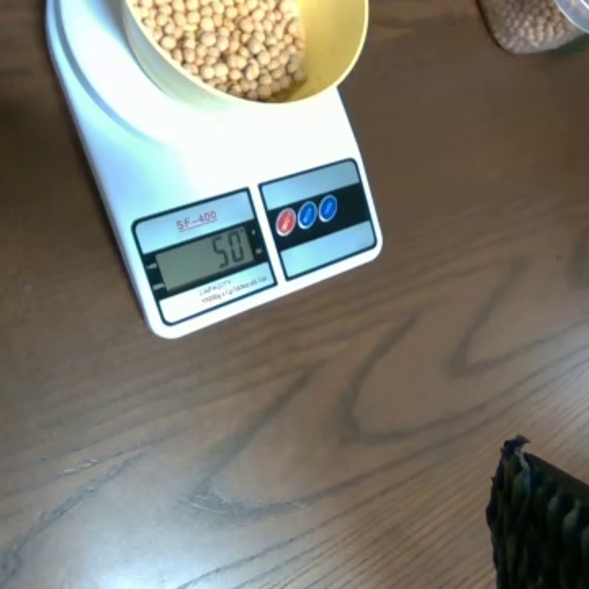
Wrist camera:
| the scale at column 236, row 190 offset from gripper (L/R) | left 0.6 centimeters |
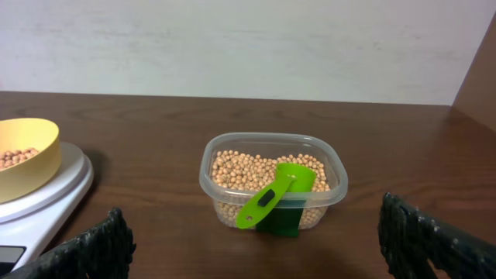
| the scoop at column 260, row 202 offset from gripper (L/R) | right 1.3 centimeters |
